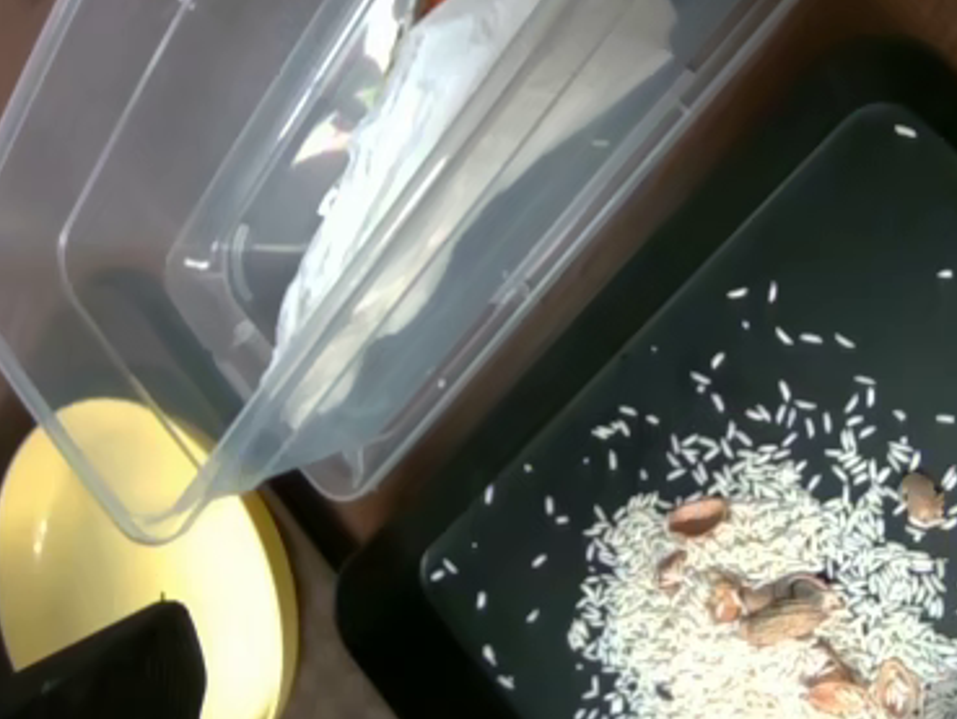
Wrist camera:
- what's the forward distance to the yellow plate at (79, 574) from the fingertips along the tool axis
Answer in a sentence.
- In the gripper's forward direction, the gap from the tips to the yellow plate measures 25.8 cm.
- Left or right: which way must the jaws travel to line up with the yellow plate? Answer in a sentence.
- Measured against the claw, the yellow plate lies left.
